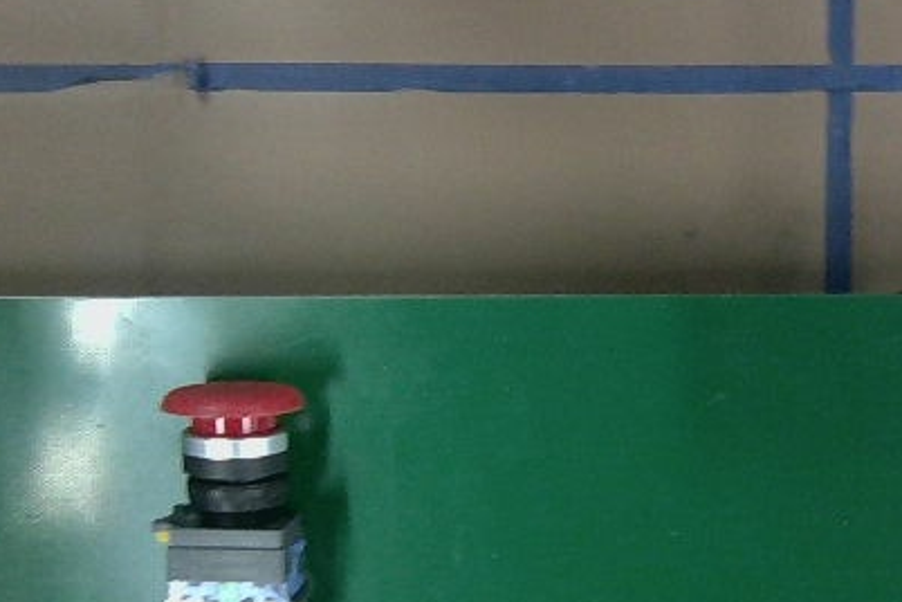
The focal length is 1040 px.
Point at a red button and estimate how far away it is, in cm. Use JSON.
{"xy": [229, 407], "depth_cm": 29.0}
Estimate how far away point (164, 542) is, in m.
0.29
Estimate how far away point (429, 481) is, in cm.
31.9
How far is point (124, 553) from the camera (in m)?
0.32
